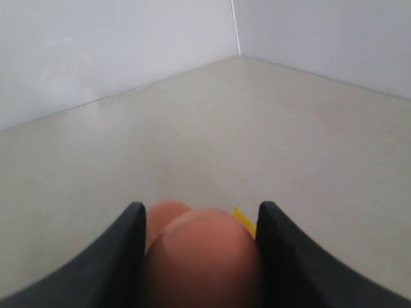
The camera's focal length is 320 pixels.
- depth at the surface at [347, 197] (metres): 0.26
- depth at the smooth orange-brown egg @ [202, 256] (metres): 0.09
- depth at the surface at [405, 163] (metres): 0.29
